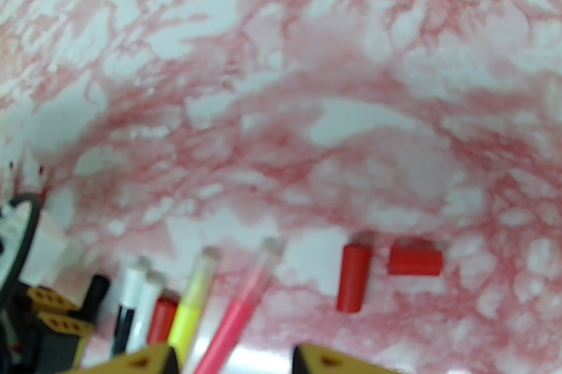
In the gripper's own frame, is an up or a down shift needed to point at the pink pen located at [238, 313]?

It's down in the gripper's frame.

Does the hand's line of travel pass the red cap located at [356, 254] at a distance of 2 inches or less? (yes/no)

no

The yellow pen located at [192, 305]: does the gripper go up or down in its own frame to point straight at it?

Move the gripper down.

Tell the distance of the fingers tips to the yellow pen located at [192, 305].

5.9 inches from the fingertips.

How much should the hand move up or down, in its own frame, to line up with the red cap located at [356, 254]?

It's 1.5 inches down.

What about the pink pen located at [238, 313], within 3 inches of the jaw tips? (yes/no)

no

